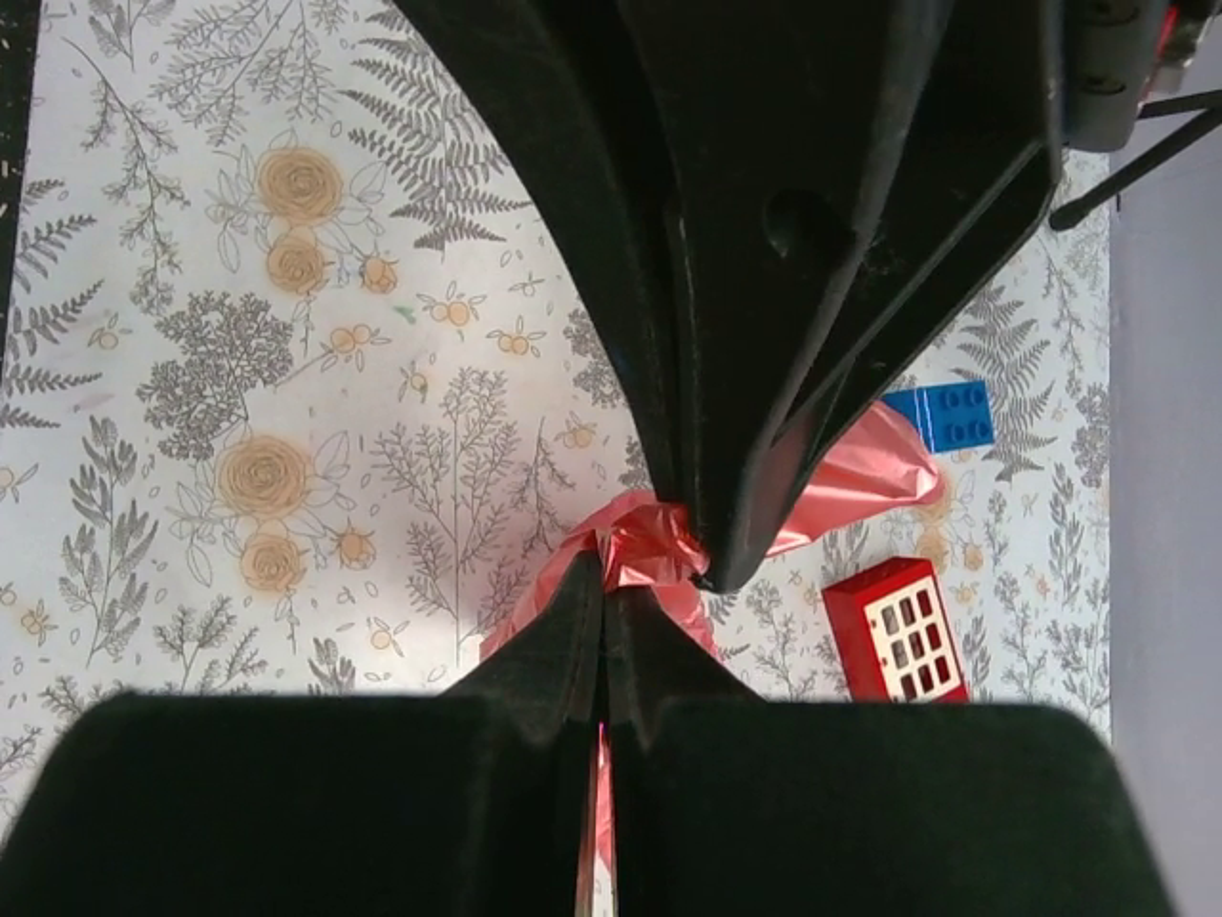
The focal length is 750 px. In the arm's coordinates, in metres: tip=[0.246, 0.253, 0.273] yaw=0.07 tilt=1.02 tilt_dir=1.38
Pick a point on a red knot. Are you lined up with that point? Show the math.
Red knot: pixel (650, 545)
Where the gripper would land, going straight down: (604, 563)
Gap right in the image ≈ -0.005 m (measured parallel to the ground, though from here the point appears right of the landing spot)
Gap up in the image ≈ 0.003 m
Image right, in the arm's axes = (cos(yaw), sin(yaw)) = (cos(0.07), sin(0.07)) = (0.998, 0.070)
Image up, in the arm's axes = (-sin(yaw), cos(yaw)) = (-0.070, 0.998)
Move = gap right × image right + gap up × image up = -0.005 × (0.998, 0.070) + 0.003 × (-0.070, 0.998) = (-0.005, 0.003) m
Target = tip + move = (0.246, 0.253) + (-0.005, 0.003) = (0.241, 0.256) m
Length of the move = √((-0.005)² + 0.003²) = 0.006 m
Lined up (within 0.02 m)? 0.006 < 0.02, so yes
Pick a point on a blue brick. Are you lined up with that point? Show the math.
Blue brick: pixel (946, 415)
Where the gripper would land, going straight down: (604, 563)
Gap right in the image ≈ 0.223 m
Gap up in the image ≈ 0.062 m
Image right, in the arm's axes = (cos(yaw), sin(yaw)) = (cos(0.07), sin(0.07)) = (0.998, 0.070)
Image up, in the arm's axes = (-sin(yaw), cos(yaw)) = (-0.070, 0.998)
Move = gap right × image right + gap up × image up = 0.223 × (0.998, 0.070) + 0.062 × (-0.070, 0.998) = (0.218, 0.077) m
Target = tip + move = (0.246, 0.253) + (0.218, 0.077) = (0.464, 0.330) m
Length of the move = √(0.218² + 0.077²) = 0.231 m
Lined up (within 0.02 m)? 0.231 ≥ 0.02, so no
